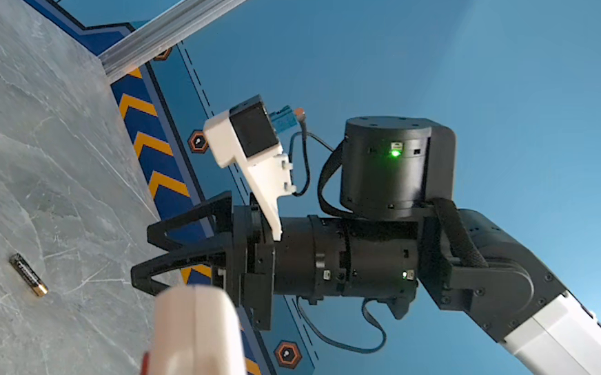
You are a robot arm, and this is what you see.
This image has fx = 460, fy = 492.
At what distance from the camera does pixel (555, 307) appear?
about 376 mm
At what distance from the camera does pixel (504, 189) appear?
about 809 mm
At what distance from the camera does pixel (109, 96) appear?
about 790 mm
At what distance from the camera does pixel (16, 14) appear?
about 565 mm
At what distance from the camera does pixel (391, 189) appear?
about 341 mm
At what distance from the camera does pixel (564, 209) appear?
about 798 mm
